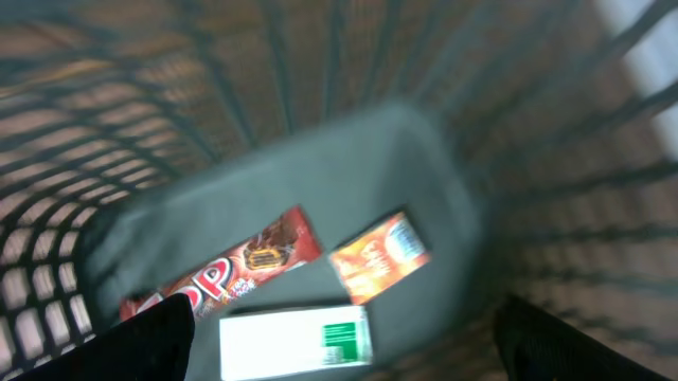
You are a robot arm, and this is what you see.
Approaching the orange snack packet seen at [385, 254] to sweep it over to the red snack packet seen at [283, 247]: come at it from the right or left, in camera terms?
right
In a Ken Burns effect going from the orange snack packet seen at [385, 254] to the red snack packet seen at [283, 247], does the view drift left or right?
left
